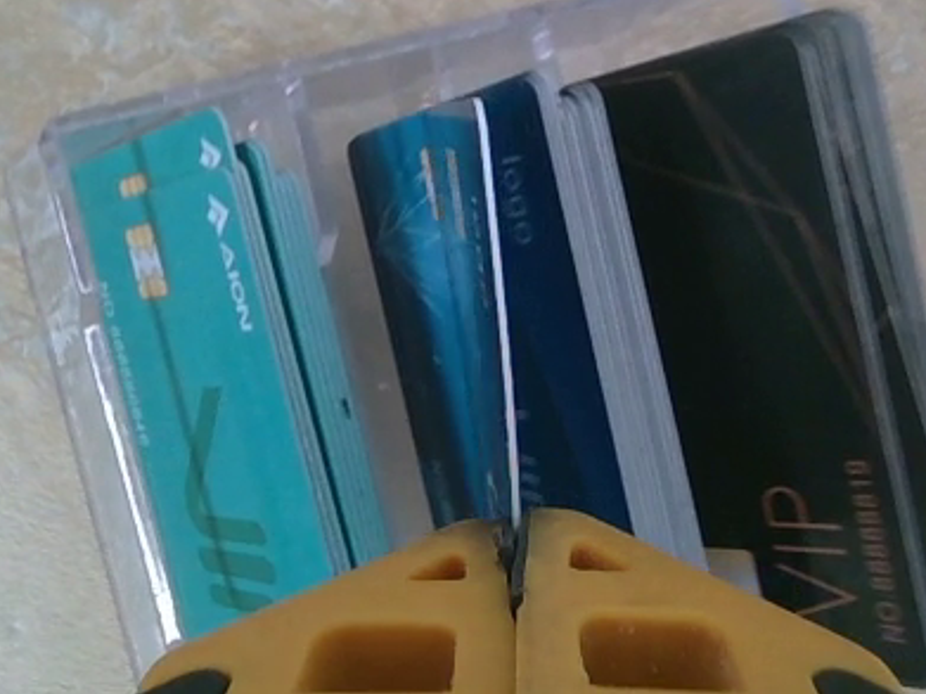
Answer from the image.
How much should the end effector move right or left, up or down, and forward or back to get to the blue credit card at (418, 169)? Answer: Left 0.014 m; up 0.024 m; forward 0.043 m
